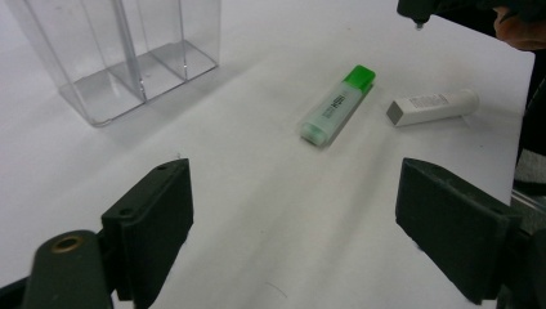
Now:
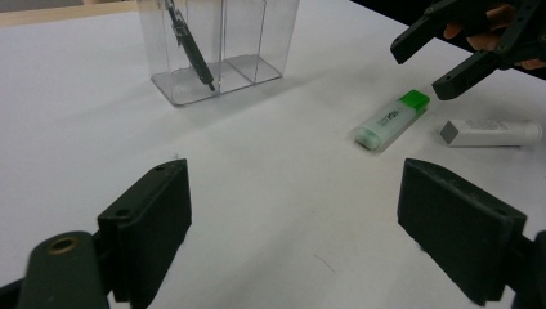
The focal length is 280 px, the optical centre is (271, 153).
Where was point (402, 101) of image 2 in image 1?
[347, 81]
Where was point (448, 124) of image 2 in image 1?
[394, 104]
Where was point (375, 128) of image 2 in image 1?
[320, 122]
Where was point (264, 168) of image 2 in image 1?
[206, 188]
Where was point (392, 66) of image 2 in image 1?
[337, 35]
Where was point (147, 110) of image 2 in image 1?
[60, 136]
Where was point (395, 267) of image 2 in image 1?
[347, 276]
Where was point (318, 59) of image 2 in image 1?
[258, 37]
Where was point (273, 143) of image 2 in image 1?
[214, 155]
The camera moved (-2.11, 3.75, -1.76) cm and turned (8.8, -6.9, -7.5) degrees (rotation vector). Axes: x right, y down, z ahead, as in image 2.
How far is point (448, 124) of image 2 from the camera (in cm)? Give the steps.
In image 1: (394, 104)
Lens distortion: small
Corrected for the turn = (394, 104) rotated by (-8.8, 6.9, 7.5) degrees = (438, 165)
Shift in y = 165 − 124 = 41 px
Pixels from centre = 165 − 153 = 12 px
Depth = (focal length × move down − pixels from centre × move ahead) / shift = (280 × 3.75 − 12 × (-1.76)) / 41 = (1050 − (-21.12)) / 41 = 1071.12 / 41 = 26.1 cm
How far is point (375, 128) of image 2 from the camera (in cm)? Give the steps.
In image 1: (320, 122)
Lens distortion: small
Corrected for the turn = (320, 122) rotated by (-8.8, 6.9, 7.5) degrees = (356, 174)
Shift in y = 174 − 128 = 46 px
Pixels from centre = 174 − 153 = 21 px
Depth = (focal length × move down − pixels from centre × move ahead) / shift = (280 × 3.75 − 21 × (-1.76)) / 46 = (1050 − (-36.96)) / 46 = 1086.96 / 46 = 23.6 cm
